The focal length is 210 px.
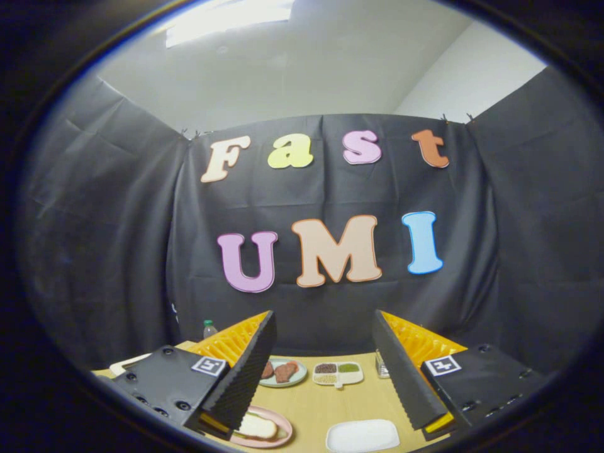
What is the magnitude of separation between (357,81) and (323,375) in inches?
107.37

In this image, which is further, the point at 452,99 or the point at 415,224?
the point at 452,99

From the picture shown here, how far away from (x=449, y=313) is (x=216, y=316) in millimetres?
1080

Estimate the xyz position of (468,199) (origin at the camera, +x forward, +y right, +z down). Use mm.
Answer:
(725, 763, -160)

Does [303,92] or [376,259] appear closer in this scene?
[376,259]

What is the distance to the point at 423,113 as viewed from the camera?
1.418 metres

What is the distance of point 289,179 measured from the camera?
96.0cm

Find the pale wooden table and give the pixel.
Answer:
[333, 406]

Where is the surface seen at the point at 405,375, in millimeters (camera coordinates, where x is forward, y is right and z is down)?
(60, 43, 77)

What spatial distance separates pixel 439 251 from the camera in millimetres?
746

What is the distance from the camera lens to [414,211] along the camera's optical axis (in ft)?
2.694

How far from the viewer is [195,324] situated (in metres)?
0.843

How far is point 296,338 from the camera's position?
79.4cm

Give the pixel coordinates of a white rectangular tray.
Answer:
(363, 435)

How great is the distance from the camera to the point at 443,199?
31.28 inches

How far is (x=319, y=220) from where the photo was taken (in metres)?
0.888

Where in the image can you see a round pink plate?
(284,434)

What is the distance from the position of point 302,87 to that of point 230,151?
155.7cm

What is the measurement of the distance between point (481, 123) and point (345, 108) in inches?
70.86

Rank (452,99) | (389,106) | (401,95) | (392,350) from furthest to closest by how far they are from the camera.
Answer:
(389,106), (401,95), (452,99), (392,350)
